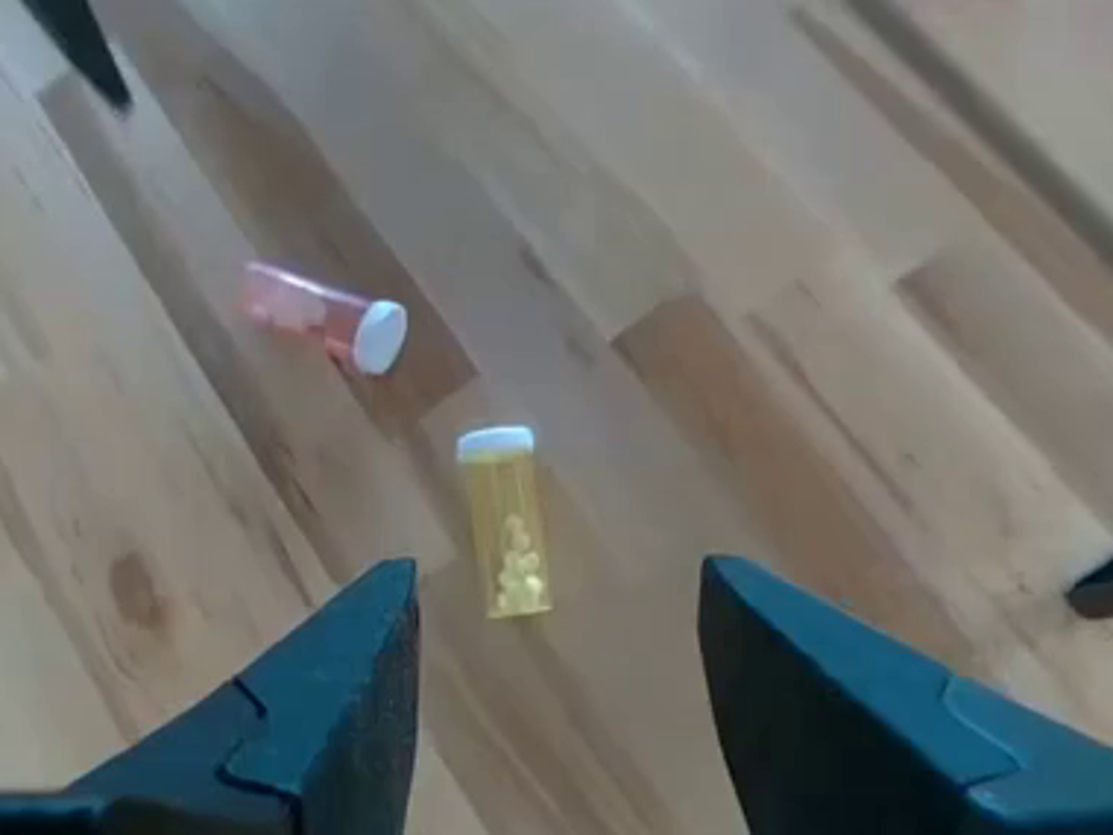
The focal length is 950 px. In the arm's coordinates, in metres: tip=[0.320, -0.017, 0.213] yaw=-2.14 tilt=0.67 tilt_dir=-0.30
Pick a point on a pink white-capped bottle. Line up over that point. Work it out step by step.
Pink white-capped bottle: pixel (358, 326)
Going straight down, the gripper lands at: (651, 664)
Error right in the image ~ -0.102 m
Error up in the image ~ 0.122 m
Image right, in the arm's axes = (cos(yaw), sin(yaw)) = (cos(-2.14), sin(-2.14)) = (-0.539, -0.842)
Image up, in the arm's axes = (-sin(yaw), cos(yaw)) = (0.842, -0.539)
Move = error right * image right + error up * image up = -0.102 * (-0.539, -0.842) + 0.122 * (0.842, -0.539) = (0.158, 0.020) m
Goal = tip + move = (0.320, -0.017) + (0.158, 0.020) = (0.478, 0.003) m
Length of the move = sqrt(0.158**2 + 0.020**2) = 0.159 m
Already lined up (within 0.02 m)? 0.159 >= 0.02, so no
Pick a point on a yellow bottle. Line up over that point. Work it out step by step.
Yellow bottle: pixel (502, 446)
Going straight down, the gripper lands at: (651, 664)
Error right in the image ~ -0.048 m
Error up in the image ~ 0.075 m
Image right, in the arm's axes = (cos(yaw), sin(yaw)) = (cos(-2.14), sin(-2.14)) = (-0.539, -0.842)
Image up, in the arm's axes = (-sin(yaw), cos(yaw)) = (0.842, -0.539)
Move = error right * image right + error up * image up = -0.048 * (-0.539, -0.842) + 0.075 * (0.842, -0.539) = (0.089, 0.000) m
Goal = tip + move = (0.320, -0.017) + (0.089, 0.000) = (0.409, -0.017) m
Length of the move = sqrt(0.089**2 + 0.000**2) = 0.089 m
Already lined up (within 0.02 m)? 0.089 >= 0.02, so no
